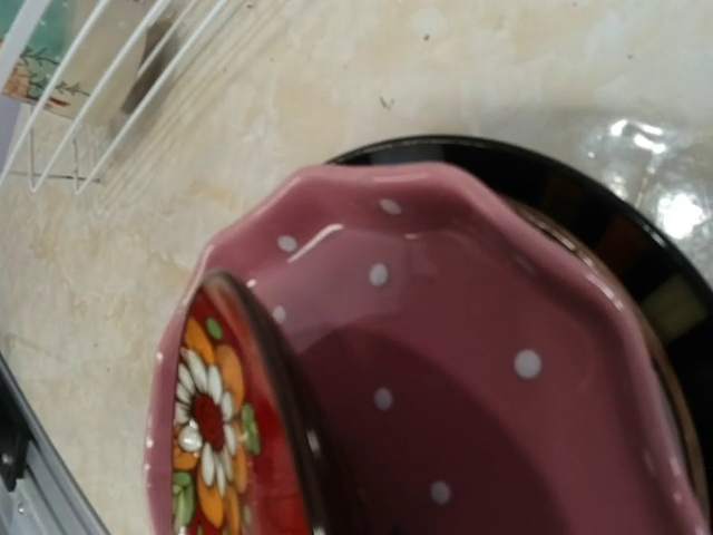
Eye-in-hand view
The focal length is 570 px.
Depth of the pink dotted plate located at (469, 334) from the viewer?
approx. 0.137m
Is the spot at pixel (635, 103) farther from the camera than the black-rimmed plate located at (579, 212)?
yes
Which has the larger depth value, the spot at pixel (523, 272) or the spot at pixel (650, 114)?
the spot at pixel (650, 114)
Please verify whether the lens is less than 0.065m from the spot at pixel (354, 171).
no
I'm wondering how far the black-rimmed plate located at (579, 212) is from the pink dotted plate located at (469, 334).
approx. 0.041m
